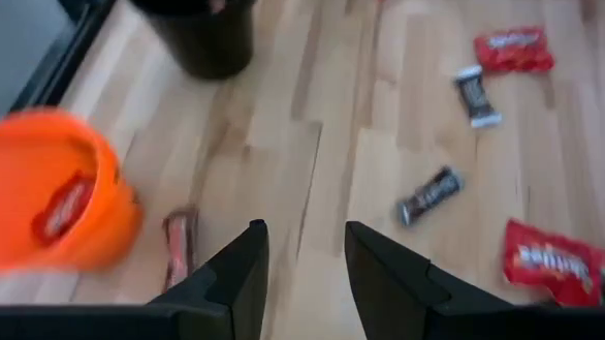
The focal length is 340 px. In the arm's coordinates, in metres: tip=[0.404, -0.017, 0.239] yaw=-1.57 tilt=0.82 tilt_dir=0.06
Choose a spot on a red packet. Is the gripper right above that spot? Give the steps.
Red packet: pixel (553, 261)
Spot straight below the gripper: (305, 308)
Offset right in the picture ≈ 0.233 m
Offset up in the picture ≈ 0.034 m
Picture right, in the arm's axes = (cos(yaw), sin(yaw)) = (cos(-1.57), sin(-1.57)) = (0.001, -1.000)
Picture up, in the arm's axes = (-sin(yaw), cos(yaw)) = (1.000, 0.001)
Move = offset right × picture right + offset up × picture up = 0.233 × (0.001, -1.000) + 0.034 × (1.000, 0.001) = (0.034, -0.233) m
New position = tip + move = (0.404, -0.017) + (0.034, -0.233) = (0.438, -0.250) m
Distance to move = √(0.034² + (-0.233)²) = 0.235 m
Lined up (within 0.02 m)? 0.235 ≥ 0.02, so no
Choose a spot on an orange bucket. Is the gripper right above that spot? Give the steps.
Orange bucket: pixel (23, 156)
Spot straight below the gripper: (305, 308)
Offset right in the picture ≈ -0.275 m
Offset up in the picture ≈ 0.135 m
Picture right, in the arm's axes = (cos(yaw), sin(yaw)) = (cos(-1.57), sin(-1.57)) = (0.001, -1.000)
Picture up, in the arm's axes = (-sin(yaw), cos(yaw)) = (1.000, 0.001)
Move = offset right × picture right + offset up × picture up = -0.275 × (0.001, -1.000) + 0.135 × (1.000, 0.001) = (0.135, 0.275) m
New position = tip + move = (0.404, -0.017) + (0.135, 0.275) = (0.539, 0.258) m
Distance to move = √(0.135² + 0.275²) = 0.306 m
Lined up (within 0.02 m)? 0.306 ≥ 0.02, so no
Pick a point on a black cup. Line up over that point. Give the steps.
Black cup: pixel (207, 37)
Spot straight below the gripper: (305, 308)
Offset right in the picture ≈ -0.096 m
Offset up in the picture ≈ 0.267 m
Picture right, in the arm's axes = (cos(yaw), sin(yaw)) = (cos(-1.57), sin(-1.57)) = (0.001, -1.000)
Picture up, in the arm's axes = (-sin(yaw), cos(yaw)) = (1.000, 0.001)
Move = offset right × picture right + offset up × picture up = -0.096 × (0.001, -1.000) + 0.267 × (1.000, 0.001) = (0.267, 0.096) m
New position = tip + move = (0.404, -0.017) + (0.267, 0.096) = (0.671, 0.079) m
Distance to move = √(0.267² + 0.096²) = 0.284 m
Lined up to begin with (within 0.02 m)? 0.284 ≥ 0.02, so no
